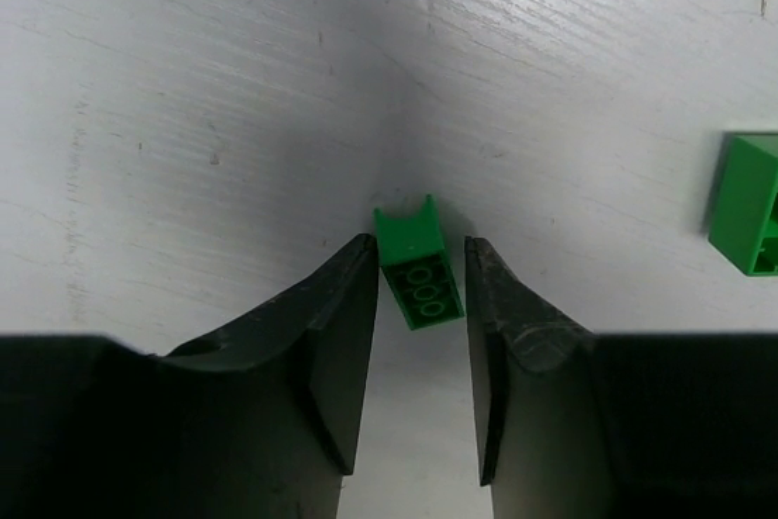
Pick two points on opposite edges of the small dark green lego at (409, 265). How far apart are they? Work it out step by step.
True size ~ 1.6 cm
Opposite edges: (384, 272), (446, 256)
Size in the image = sqrt((446 - 384)**2 + (272 - 256)**2) = 64 px
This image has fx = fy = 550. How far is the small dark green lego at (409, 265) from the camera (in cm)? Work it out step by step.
Depth = focal length * true size / size in the image = 550 * 1.6 / 64 = 13.8 cm
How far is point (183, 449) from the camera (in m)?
0.045
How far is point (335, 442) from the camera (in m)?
0.089
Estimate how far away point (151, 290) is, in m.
0.150
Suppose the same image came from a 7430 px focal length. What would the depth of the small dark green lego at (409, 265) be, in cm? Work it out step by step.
Depth = focal length * true size / size in the image = 7430 * 1.6 / 64 = 185.8 cm
